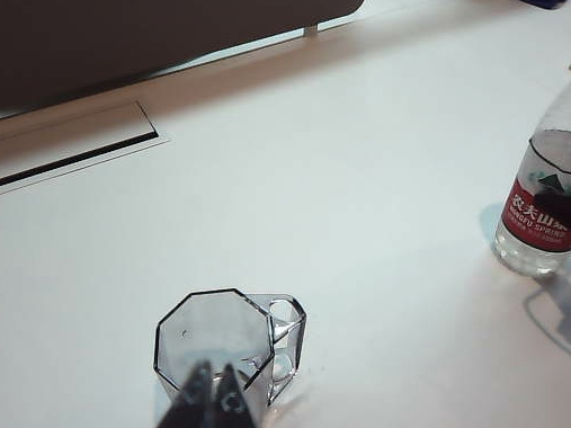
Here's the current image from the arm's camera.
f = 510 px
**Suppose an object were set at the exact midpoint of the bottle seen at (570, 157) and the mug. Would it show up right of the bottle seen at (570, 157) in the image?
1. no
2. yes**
1. no

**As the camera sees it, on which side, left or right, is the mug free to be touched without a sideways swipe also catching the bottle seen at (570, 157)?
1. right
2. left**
2. left

